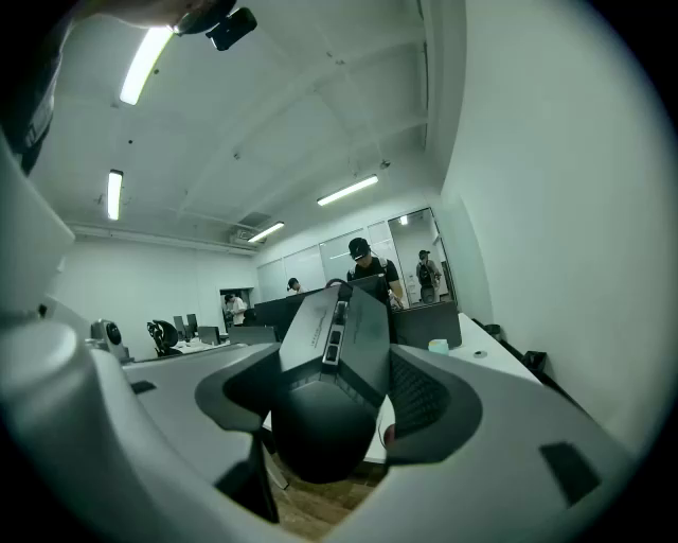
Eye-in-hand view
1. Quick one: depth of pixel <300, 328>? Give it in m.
approx. 0.1 m
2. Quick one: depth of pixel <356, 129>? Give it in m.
approx. 2.1 m
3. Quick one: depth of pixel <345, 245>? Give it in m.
approx. 3.5 m
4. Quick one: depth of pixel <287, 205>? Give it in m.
approx. 3.8 m
